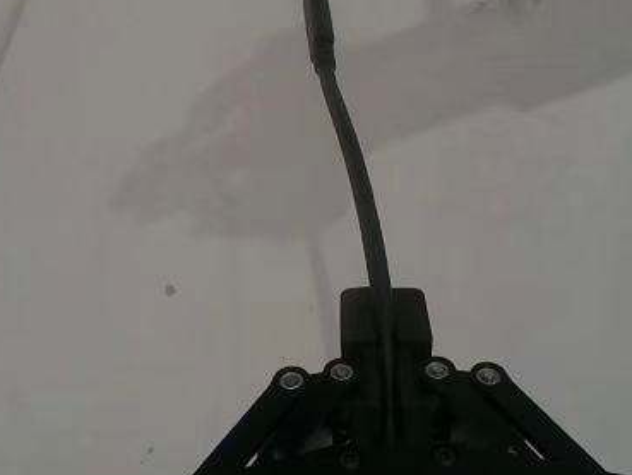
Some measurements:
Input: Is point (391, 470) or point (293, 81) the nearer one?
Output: point (391, 470)
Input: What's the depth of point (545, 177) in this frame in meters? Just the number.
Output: 0.23
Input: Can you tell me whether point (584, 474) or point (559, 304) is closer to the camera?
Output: point (584, 474)
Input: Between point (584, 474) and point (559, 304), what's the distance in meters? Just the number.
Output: 0.11
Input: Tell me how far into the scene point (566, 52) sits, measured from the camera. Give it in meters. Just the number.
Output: 0.25
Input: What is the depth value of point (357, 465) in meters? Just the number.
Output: 0.11
